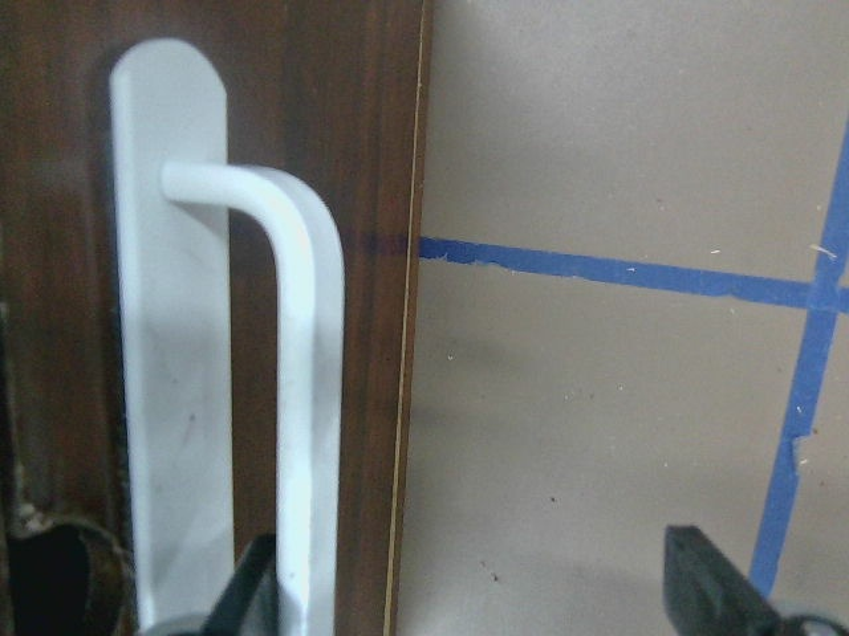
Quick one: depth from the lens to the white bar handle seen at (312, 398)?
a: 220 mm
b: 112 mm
b
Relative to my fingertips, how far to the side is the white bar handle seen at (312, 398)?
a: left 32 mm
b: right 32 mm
a
